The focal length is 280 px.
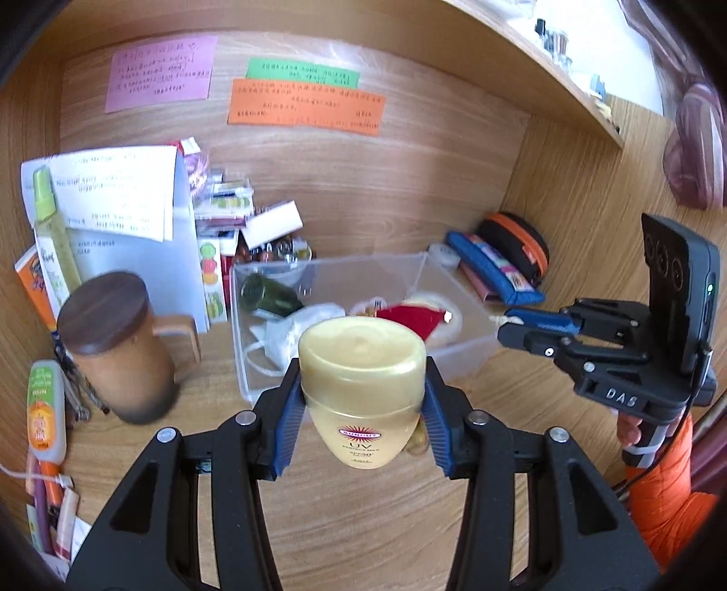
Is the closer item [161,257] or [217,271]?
[161,257]

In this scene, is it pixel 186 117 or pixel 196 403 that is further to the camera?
pixel 186 117

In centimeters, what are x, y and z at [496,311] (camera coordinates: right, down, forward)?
(22.5, 2.9, 43.7)

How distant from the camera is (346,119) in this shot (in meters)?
0.325

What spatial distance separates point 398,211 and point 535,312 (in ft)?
1.060

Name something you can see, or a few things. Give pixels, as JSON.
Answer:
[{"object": "clear bin", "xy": [348, 282]}]

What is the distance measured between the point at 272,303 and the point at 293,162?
0.661 feet

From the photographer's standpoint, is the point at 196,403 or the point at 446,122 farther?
the point at 446,122

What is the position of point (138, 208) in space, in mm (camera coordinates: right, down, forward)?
(-167, -64, 150)

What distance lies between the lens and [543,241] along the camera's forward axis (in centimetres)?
41.7

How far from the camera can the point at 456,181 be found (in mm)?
456

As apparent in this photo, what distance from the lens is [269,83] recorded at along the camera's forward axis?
0.254m

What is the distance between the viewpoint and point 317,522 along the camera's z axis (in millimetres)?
160

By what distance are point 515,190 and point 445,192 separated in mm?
170

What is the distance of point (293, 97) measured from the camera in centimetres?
27.8

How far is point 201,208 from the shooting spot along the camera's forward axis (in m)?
0.231

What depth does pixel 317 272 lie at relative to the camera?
1.048ft

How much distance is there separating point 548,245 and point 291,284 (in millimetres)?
451
